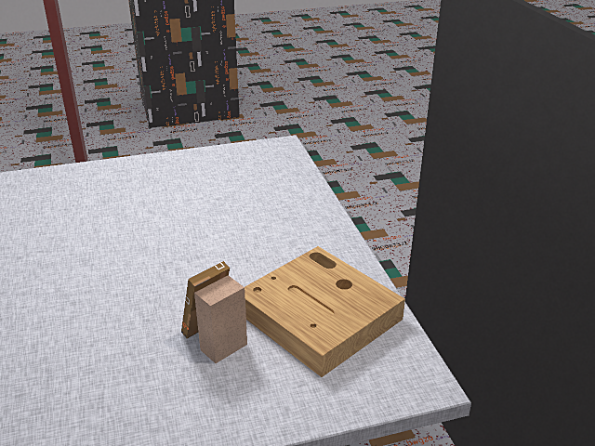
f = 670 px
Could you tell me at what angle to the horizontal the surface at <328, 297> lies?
0 deg
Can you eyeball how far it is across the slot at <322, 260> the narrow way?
1.0 in
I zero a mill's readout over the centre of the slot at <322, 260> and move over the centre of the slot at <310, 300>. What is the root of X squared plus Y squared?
4.3 in
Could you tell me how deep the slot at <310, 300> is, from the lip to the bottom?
0.2 in
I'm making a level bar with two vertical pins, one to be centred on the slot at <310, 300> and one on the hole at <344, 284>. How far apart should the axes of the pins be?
2.7 in
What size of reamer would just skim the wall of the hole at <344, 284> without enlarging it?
1.1 in
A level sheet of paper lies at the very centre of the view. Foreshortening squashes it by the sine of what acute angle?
34 deg
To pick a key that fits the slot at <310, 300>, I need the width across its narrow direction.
0.7 in
